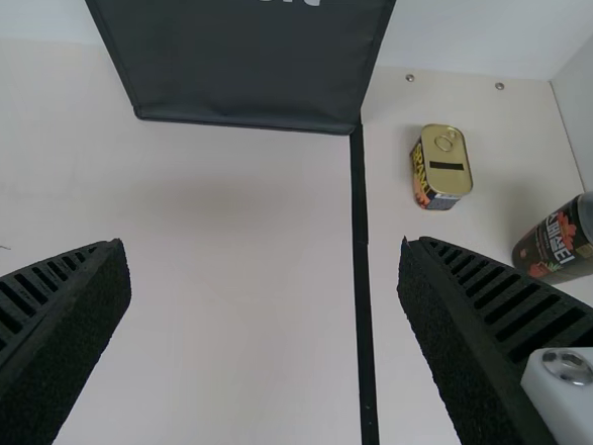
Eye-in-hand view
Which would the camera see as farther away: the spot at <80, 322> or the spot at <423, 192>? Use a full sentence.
Of the two, the spot at <80, 322> and the spot at <423, 192>, the farther is the spot at <423, 192>.

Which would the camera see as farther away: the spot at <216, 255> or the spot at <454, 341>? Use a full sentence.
Of the two, the spot at <216, 255> and the spot at <454, 341>, the farther is the spot at <216, 255>.

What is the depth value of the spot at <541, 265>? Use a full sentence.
The spot at <541, 265> has a depth from the camera of 43.1 cm.

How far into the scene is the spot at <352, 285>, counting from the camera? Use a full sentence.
The spot at <352, 285> sits 45.2 cm from the camera.

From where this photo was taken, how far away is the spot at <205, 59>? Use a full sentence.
The depth of the spot at <205, 59> is 43.8 cm.

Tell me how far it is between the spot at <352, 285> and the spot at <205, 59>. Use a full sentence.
The straight-line distance between the spot at <352, 285> and the spot at <205, 59> is 30.1 cm.

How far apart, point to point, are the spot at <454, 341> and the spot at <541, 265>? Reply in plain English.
Straight-line distance, the spot at <454, 341> to the spot at <541, 265>: 42.4 cm.

